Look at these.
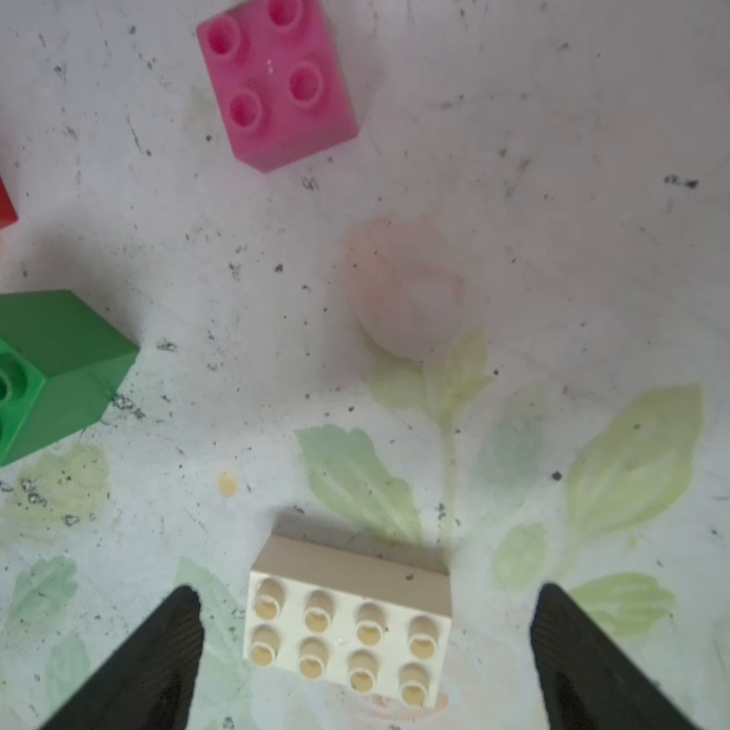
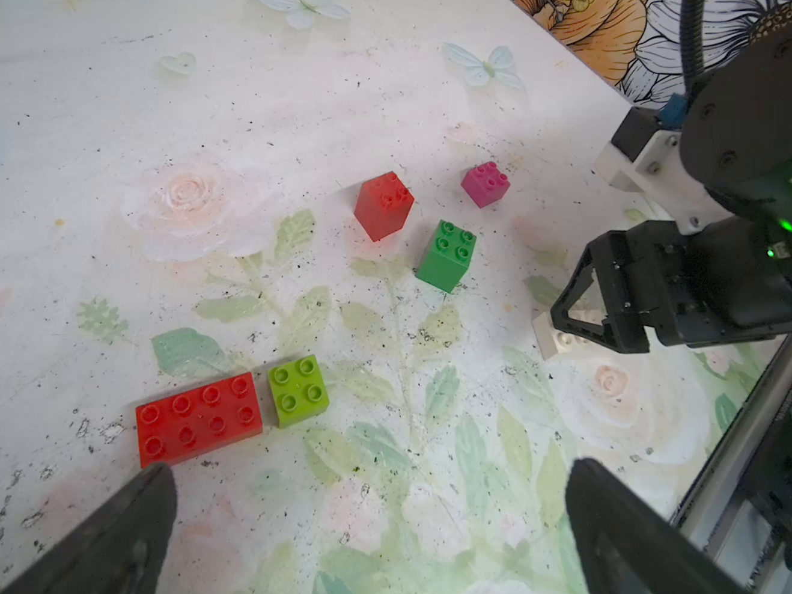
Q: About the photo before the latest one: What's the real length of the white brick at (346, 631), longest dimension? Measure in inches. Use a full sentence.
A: From one end to the other, the white brick at (346, 631) is roughly 2.4 in.
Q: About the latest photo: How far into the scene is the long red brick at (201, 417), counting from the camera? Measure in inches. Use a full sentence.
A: Along the camera's viewing axis, the long red brick at (201, 417) is 8.9 in out.
